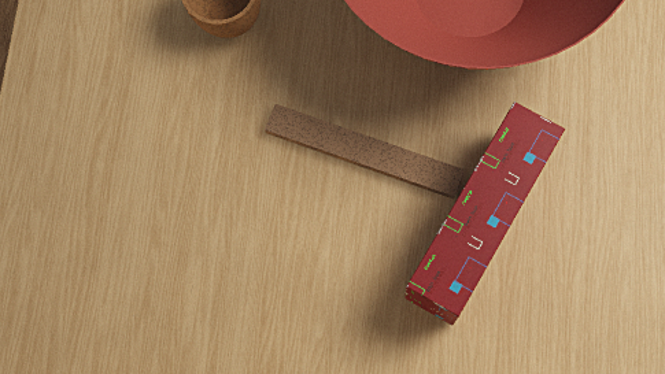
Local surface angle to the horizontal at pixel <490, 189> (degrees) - 0°
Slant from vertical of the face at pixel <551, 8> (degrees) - 40°
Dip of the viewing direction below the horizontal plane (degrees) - 73°
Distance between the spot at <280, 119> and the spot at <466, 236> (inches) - 7.9 inches
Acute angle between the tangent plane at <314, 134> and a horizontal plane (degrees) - 0°
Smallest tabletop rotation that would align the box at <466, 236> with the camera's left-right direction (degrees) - 59°
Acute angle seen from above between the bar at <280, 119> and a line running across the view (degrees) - 21°
